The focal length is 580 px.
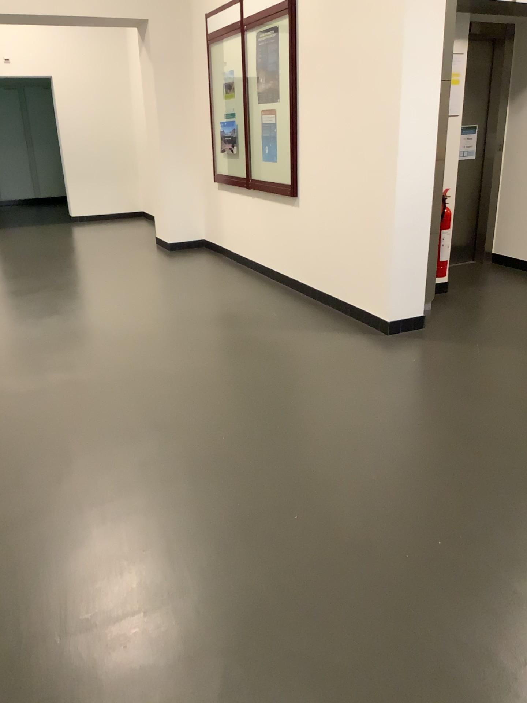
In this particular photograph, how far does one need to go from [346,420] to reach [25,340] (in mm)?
2402

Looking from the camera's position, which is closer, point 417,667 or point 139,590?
point 417,667

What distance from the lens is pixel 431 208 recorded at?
163 inches

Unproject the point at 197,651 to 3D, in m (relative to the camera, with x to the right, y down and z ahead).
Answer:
(-0.18, 0.85, 1.61)

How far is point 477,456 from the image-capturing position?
2504 mm

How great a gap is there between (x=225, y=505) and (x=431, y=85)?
274 cm

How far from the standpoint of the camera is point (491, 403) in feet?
9.71

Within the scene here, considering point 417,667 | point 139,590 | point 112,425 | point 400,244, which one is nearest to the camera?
point 417,667

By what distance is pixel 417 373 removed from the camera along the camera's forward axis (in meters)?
3.35

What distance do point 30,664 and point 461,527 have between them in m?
1.43

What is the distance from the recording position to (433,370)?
3.38 m

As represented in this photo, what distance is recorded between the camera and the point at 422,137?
3.59 m

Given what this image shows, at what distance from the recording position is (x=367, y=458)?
252 cm

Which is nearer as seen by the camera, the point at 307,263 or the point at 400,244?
the point at 400,244

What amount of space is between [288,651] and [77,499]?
3.52ft

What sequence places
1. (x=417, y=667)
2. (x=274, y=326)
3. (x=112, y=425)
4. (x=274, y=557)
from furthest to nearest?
(x=274, y=326), (x=112, y=425), (x=274, y=557), (x=417, y=667)

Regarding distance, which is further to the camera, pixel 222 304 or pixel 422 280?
pixel 222 304

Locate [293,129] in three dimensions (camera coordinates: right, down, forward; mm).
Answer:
(250, -1711, 4664)

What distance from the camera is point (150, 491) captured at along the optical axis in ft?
7.63

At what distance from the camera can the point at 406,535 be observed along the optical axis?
2039mm

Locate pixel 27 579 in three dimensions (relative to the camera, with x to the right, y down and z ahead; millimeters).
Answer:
(-757, 759, 1884)

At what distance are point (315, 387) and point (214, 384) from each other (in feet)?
1.86

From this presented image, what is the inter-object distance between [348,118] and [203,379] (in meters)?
2.05
